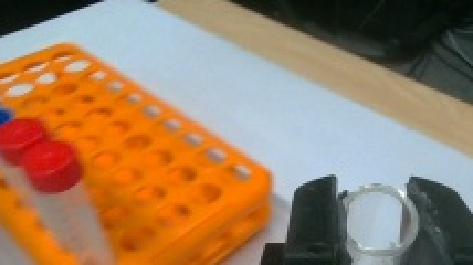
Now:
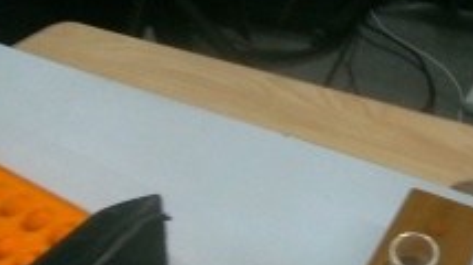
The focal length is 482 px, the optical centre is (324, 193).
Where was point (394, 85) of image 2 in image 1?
hidden
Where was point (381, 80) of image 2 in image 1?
hidden
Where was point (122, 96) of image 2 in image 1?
[256, 65]
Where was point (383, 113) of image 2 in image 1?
out of view
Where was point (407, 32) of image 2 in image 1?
out of view
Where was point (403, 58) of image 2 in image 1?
out of view
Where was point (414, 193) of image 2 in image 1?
out of view
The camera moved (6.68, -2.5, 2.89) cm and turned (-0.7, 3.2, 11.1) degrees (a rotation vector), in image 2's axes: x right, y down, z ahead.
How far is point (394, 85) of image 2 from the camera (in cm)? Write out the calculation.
In image 1: hidden, so can't triangulate
Depth ~ 155.3 cm
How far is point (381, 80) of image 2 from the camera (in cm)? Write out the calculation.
In image 1: hidden, so can't triangulate
Depth ~ 157.8 cm
